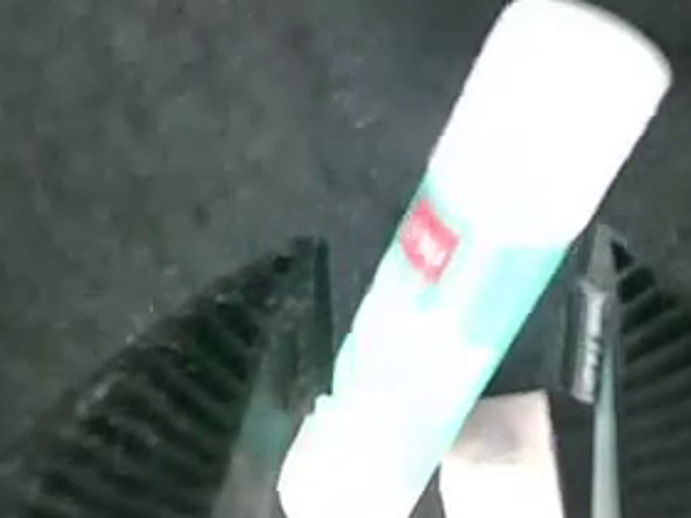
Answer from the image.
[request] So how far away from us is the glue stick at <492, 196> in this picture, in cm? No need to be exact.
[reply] 13
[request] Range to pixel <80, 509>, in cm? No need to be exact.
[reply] 9
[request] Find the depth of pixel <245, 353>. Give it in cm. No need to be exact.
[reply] 11
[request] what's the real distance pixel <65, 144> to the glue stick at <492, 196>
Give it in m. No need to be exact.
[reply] 0.06
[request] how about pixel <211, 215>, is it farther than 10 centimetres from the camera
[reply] yes
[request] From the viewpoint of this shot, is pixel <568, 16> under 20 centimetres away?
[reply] yes
